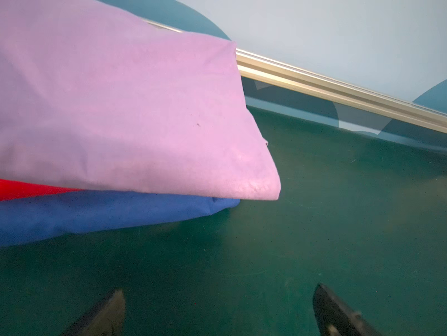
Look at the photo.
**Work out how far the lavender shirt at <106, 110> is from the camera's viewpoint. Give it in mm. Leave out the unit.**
124

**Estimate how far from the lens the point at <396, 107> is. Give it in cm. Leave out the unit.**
40

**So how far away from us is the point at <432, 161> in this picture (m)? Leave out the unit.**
0.46

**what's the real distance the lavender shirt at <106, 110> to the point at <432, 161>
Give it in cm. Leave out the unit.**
66

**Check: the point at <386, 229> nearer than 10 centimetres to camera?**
No.

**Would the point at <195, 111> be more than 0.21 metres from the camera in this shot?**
No.

